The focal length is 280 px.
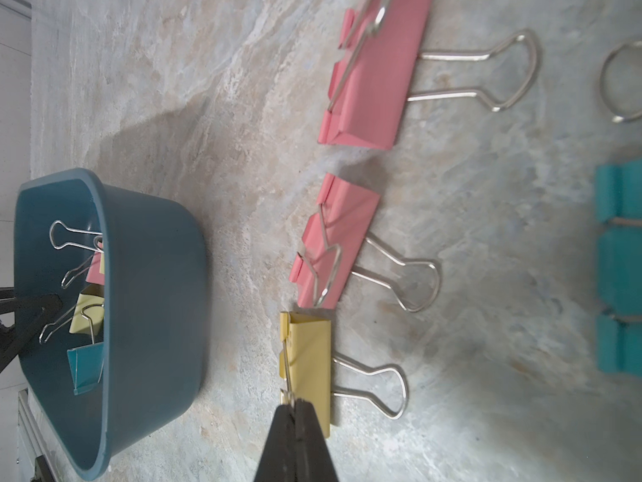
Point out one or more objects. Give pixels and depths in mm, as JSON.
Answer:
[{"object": "yellow metal folding clip", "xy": [307, 362], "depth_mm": 124}, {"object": "dark teal plastic tub", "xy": [154, 314], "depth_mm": 142}]

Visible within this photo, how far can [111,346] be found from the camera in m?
0.12

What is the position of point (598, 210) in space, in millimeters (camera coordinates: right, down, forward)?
(73, -7, 85)

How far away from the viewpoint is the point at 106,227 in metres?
0.12

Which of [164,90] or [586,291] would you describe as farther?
[164,90]

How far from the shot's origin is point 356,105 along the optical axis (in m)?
0.10

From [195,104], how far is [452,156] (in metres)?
0.17

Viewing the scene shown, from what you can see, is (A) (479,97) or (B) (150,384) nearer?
(A) (479,97)

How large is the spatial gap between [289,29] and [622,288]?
0.529ft

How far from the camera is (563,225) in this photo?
0.304ft

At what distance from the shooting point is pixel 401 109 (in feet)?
0.38

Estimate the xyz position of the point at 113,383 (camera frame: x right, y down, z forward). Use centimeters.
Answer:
(-9.9, 6.3, 12.4)

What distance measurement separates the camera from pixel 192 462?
7.67 inches

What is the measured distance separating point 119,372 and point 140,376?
0.01m

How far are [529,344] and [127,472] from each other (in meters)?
0.35

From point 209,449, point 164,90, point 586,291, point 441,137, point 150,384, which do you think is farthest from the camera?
point 164,90

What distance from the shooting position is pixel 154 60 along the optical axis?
0.23 metres

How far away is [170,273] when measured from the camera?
0.496ft
